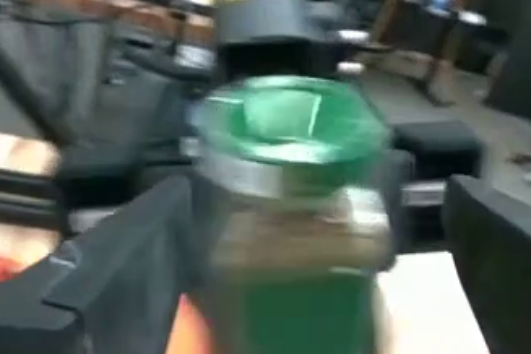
Lining up the fingers on the green lid near (286, 120) means moving them 0.9 cm left and 0.7 cm up.
Moving straight along its axis, the tool tip reaches the level of the green lid near (286, 120) after 2.8 cm.
